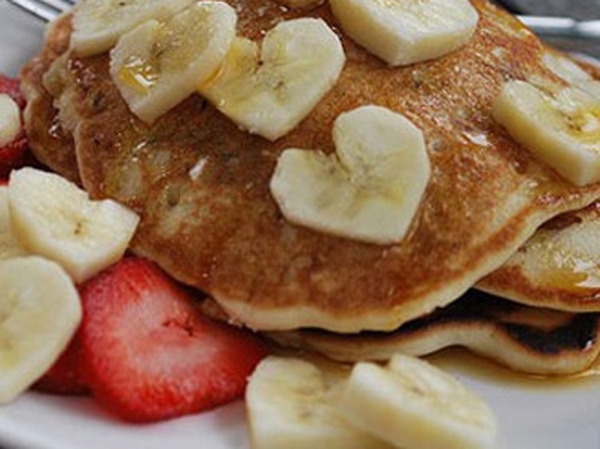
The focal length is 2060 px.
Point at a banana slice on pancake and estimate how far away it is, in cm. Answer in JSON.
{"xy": [357, 179], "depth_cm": 38.0}
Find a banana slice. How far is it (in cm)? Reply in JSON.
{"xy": [0, 328], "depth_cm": 36.5}
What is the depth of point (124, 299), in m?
0.38
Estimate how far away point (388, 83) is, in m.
0.40
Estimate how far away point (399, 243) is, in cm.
37.8
